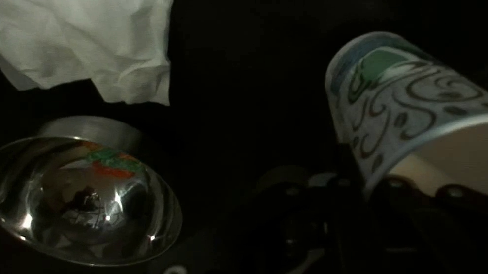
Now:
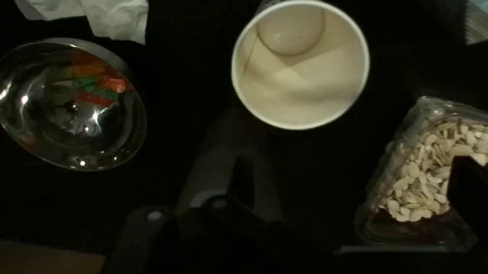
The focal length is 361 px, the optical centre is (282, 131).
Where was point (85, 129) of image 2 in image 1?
[107, 218]
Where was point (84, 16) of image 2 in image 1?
[90, 80]
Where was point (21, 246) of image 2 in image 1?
out of view
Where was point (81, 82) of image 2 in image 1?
[95, 157]
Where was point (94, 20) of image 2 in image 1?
[103, 85]
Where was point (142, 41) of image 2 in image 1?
[165, 102]
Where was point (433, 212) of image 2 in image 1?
out of view
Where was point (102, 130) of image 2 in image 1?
[128, 218]
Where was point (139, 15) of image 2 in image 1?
[159, 75]
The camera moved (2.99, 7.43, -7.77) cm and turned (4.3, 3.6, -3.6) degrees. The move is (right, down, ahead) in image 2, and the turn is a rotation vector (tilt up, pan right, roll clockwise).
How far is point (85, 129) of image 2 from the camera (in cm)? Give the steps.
Match in image 1: (107, 218)
Lens distortion: small
With the camera's turn undone = (107, 218) rotated by (-4.3, -3.6, 3.6) degrees = (68, 238)
Disparity in y = 238 - 129 = 109 px
Pixels from centre = 238 - 131 = 107 px
Depth = (focal length × move down - pixels from centre × move ahead) / disparity = (361 × 7.43 - 107 × (-7.77)) / 109 = (2682.23 - (-831.39)) / 109 = 3513.62 / 109 = 32.2 cm
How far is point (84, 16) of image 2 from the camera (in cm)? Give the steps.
Match in image 1: (90, 80)
Lens distortion: small
With the camera's turn undone = (90, 80) rotated by (-4.3, -3.6, 3.6) degrees = (65, 93)
Disparity in y = 93 - 16 = 77 px
Pixels from centre = 93 - 131 = -38 px
Depth = (focal length × move down - pixels from centre × move ahead) / disparity = (361 × 7.43 - (-38) × (-7.77)) / 77 = (2682.23 - 295.26) / 77 = 2386.97 / 77 = 31.0 cm
